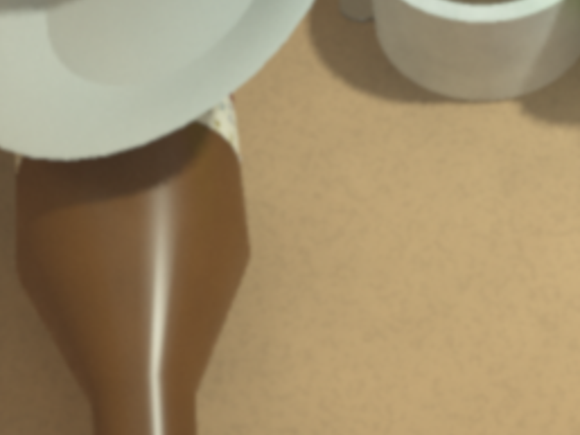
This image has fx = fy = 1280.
Measured in 3D, the distance from pixel [12, 303] to the plate at [132, 5] is 0.122 m.
The estimated depth of the plate at [132, 5] from the camera is 0.447 m.
The camera is separated from pixel [165, 330] by 0.414 m.
Measured from the camera, pixel [181, 339] is 0.416 m away.
Of pixel [12, 303] and pixel [120, 183], the more remote from the camera is pixel [12, 303].
The real-world distance between pixel [305, 336] and pixel [165, 330] is approximately 0.071 m.
